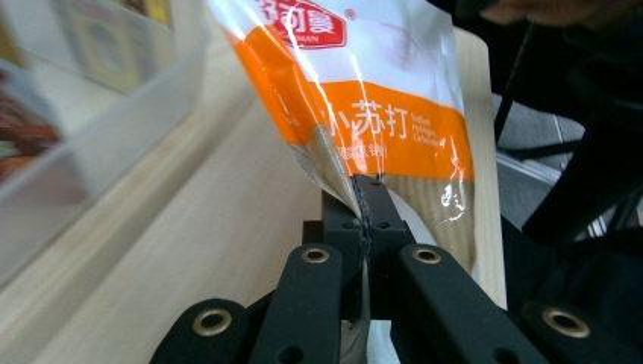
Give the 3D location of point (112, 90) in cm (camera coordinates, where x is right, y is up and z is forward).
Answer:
(-14.0, 6.2, 21.9)

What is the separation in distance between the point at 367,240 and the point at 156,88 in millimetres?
137

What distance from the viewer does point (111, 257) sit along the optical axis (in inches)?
6.07

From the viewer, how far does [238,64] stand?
0.888 feet

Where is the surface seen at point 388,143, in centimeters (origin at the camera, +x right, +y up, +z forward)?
(2.5, 1.5, 12.3)

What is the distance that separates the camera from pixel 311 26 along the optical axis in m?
0.108

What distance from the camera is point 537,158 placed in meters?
1.328

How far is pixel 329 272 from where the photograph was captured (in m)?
0.066

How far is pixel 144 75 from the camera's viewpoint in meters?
0.198

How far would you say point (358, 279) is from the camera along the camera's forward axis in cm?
8.1

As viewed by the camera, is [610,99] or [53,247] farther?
[610,99]

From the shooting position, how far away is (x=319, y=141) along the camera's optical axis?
0.096m

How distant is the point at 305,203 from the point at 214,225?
5.4 cm

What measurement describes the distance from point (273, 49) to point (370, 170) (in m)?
0.051

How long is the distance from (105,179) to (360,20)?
144 millimetres

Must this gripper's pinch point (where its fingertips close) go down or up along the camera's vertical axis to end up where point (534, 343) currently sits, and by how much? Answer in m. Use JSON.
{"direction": "down", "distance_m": 0.019}

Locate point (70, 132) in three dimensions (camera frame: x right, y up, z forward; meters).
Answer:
(-0.146, 0.029, 0.190)

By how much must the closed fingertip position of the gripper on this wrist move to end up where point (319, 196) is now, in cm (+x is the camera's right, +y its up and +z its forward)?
(-1.1, -0.1, 9.2)

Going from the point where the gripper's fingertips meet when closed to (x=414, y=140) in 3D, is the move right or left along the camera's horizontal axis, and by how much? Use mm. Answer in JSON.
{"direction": "right", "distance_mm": 28}

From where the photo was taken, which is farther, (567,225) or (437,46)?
(567,225)

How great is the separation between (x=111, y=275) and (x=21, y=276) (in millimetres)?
34

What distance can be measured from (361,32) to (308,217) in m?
0.107

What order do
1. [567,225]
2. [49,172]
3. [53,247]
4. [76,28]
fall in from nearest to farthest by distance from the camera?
[49,172] < [53,247] < [76,28] < [567,225]

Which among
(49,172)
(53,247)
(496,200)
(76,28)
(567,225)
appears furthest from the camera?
(567,225)

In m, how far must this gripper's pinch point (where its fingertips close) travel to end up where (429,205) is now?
0.041

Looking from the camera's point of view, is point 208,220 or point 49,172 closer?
point 49,172

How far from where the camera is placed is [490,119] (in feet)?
1.021
